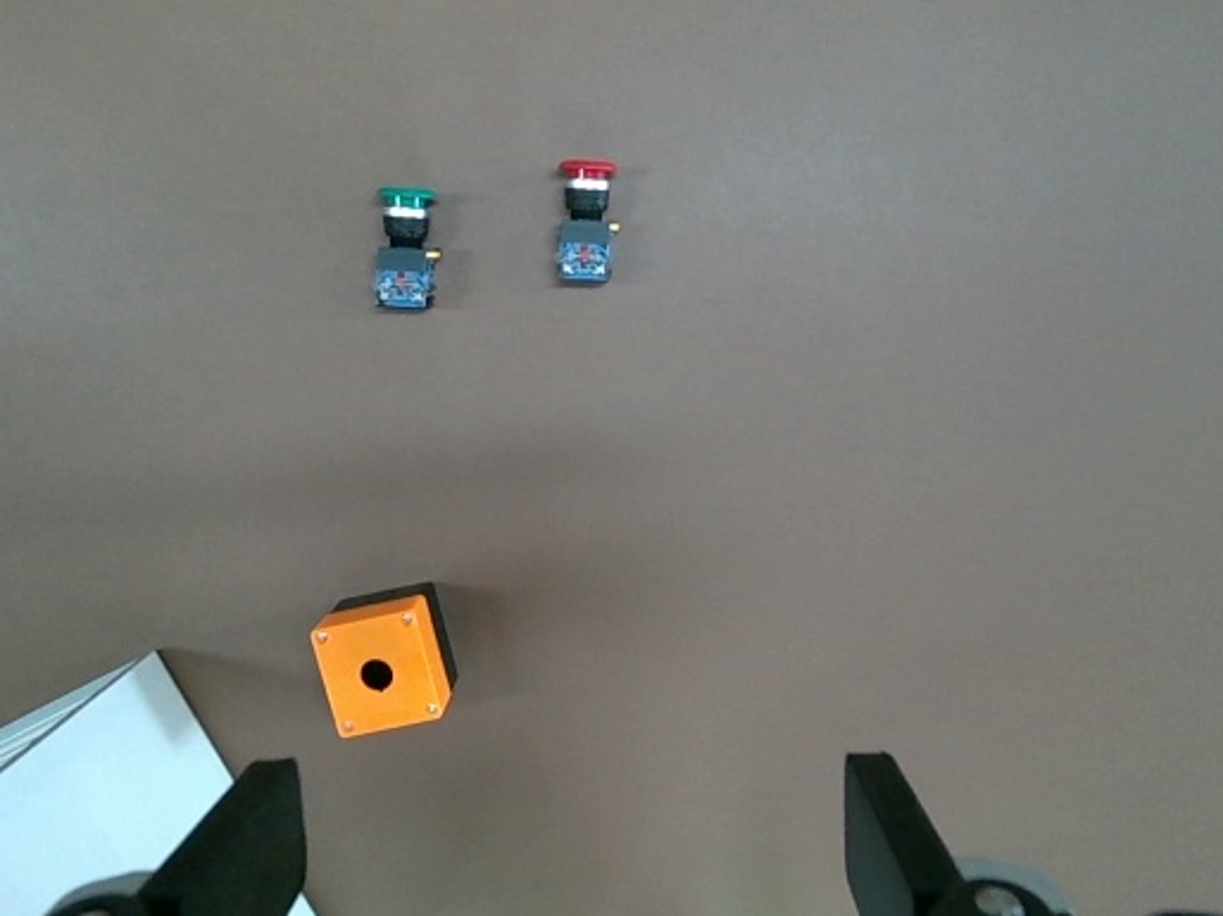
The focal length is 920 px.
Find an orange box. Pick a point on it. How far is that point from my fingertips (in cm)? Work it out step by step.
Where the fingertips would meet: at (575, 772), depth ≈ 16.4 cm
Orange box: at (384, 657), depth ≈ 61.2 cm
Forward = object depth − fingertip depth = 61.2 − 16.4 = 44.8 cm
Right of the fingertips ≈ -15.7 cm
Down from the fingertips ≈ 8.7 cm
Distance = √(forward² + right² + down²) = √(44.8² + (-15.7)² + 8.7²) = 48.3 cm
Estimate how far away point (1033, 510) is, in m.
0.660
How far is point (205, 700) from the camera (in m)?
0.680
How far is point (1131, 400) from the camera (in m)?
0.647
